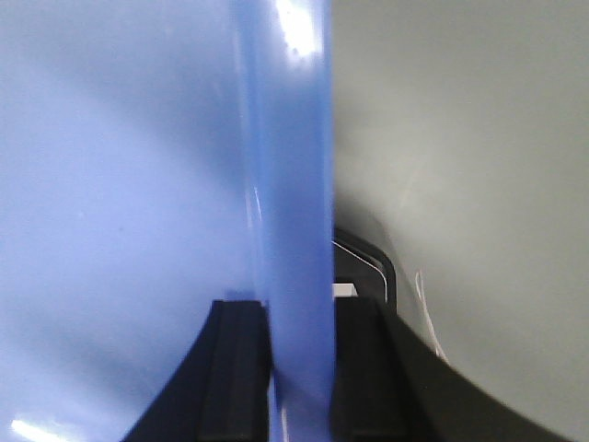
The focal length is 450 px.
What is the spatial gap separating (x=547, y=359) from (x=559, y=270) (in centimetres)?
20.4

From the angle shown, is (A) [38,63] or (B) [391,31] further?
(B) [391,31]

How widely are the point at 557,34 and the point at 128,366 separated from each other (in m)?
1.025

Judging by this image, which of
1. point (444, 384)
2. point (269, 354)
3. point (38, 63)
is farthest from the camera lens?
point (38, 63)

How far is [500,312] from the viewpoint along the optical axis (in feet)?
3.143

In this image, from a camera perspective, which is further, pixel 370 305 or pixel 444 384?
pixel 370 305

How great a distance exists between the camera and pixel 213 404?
3.03 inches

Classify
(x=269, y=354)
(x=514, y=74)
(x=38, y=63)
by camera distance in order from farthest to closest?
(x=514, y=74), (x=38, y=63), (x=269, y=354)

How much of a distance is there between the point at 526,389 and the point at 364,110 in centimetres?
68.9

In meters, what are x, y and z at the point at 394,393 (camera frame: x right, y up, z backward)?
(0.018, -0.033, -0.081)

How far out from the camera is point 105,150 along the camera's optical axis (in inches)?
6.00

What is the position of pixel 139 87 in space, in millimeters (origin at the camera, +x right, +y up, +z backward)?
(-49, 37, -144)

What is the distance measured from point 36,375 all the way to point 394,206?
0.840 meters

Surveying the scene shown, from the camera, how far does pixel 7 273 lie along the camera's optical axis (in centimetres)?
16.6

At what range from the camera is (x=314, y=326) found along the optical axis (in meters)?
0.095

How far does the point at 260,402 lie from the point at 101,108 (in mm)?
109

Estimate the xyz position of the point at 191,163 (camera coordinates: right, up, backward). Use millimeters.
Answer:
(-33, 14, -149)

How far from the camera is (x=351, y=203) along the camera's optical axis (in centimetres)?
102.1

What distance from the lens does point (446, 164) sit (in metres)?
0.931

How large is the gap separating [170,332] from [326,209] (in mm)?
104

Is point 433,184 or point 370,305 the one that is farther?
point 433,184

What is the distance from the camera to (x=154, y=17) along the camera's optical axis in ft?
0.442

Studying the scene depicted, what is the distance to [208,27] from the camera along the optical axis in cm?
13.3
